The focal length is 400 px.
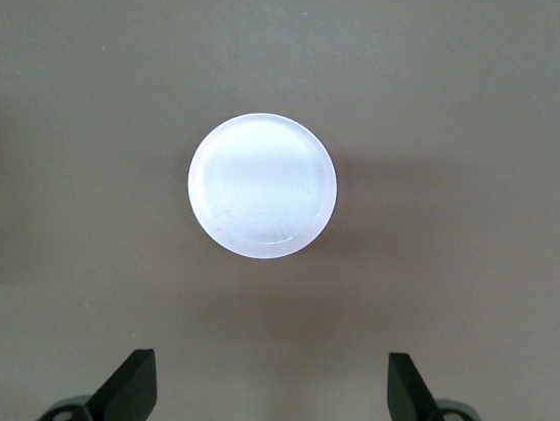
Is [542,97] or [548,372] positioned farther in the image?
[548,372]

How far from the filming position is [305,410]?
0.60m

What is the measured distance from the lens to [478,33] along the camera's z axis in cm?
44.5

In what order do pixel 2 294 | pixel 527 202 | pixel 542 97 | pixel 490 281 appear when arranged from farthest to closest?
pixel 2 294 → pixel 490 281 → pixel 527 202 → pixel 542 97

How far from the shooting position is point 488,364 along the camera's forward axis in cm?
56.0

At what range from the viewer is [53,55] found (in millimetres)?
483

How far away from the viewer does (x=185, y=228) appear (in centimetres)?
53.3

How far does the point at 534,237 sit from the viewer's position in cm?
50.5

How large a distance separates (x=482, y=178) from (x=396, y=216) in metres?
0.12

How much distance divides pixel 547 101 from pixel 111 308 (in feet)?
2.08

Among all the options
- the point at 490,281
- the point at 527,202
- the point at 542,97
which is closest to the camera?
the point at 542,97

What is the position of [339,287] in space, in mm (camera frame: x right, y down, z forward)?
(82, 106, 542)

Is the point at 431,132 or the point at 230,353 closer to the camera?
the point at 431,132

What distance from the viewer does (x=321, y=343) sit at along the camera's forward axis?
22.33 inches

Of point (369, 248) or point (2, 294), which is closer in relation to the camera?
point (369, 248)

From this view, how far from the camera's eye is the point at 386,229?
0.52 m

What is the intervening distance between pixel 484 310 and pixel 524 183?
18.4 cm

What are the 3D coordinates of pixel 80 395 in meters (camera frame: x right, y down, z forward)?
(-0.304, 0.283, 0.611)

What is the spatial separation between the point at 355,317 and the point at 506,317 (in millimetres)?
214

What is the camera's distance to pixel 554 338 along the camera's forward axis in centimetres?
54.2

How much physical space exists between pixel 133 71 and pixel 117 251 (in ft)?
0.77

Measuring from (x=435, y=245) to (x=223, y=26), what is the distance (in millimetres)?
379

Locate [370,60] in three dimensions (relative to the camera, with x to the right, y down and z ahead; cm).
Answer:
(10.6, -17.5, 46.2)
